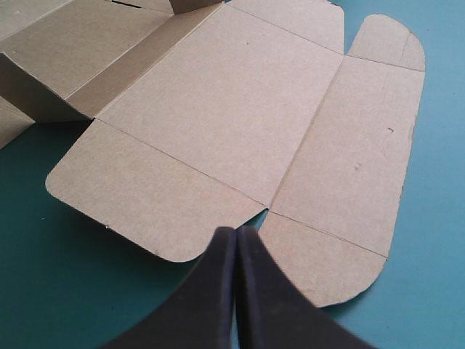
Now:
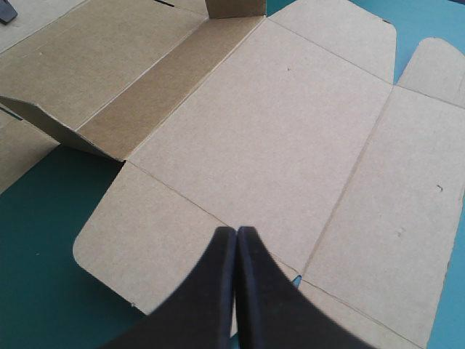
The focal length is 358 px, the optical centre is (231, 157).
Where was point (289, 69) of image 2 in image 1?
[248, 44]
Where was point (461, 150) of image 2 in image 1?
[408, 100]
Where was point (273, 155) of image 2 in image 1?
[237, 113]
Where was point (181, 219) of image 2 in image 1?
[151, 164]
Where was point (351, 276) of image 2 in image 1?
[314, 204]
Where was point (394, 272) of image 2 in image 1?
[353, 198]
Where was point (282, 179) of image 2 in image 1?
[246, 131]
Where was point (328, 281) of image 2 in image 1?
[293, 210]
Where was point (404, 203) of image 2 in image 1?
[359, 144]
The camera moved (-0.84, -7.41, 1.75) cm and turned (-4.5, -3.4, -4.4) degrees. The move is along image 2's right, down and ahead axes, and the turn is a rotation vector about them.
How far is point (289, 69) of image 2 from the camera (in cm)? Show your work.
In image 1: (248, 44)
Lens distortion: small
With the camera's turn undone = (248, 44) rotated by (4.5, 3.4, 4.4) degrees = (280, 14)
Shift in y = 14 - 69 = -55 px
Pixels from centre = 14 - 157 = -143 px
Depth = (focal length × move down - pixels from centre × move ahead) / shift = (358 × (-7.41) - (-143) × 1.75) / (-55) = (-2652.78 - (-250.25)) / (-55) = -2402.53 / (-55) = 43.7 cm
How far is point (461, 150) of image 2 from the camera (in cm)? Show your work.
In image 1: (408, 100)
Lens distortion: small
With the camera's turn undone = (408, 100) rotated by (4.5, 3.4, 4.4) degrees = (443, 84)
Shift in y = 84 - 150 = -66 px
Pixels from centre = 84 - 157 = -73 px
Depth = (focal length × move down - pixels from centre × move ahead) / shift = (358 × (-7.41) - (-73) × 1.75) / (-66) = (-2652.78 - (-127.75)) / (-66) = -2525.03 / (-66) = 38.3 cm
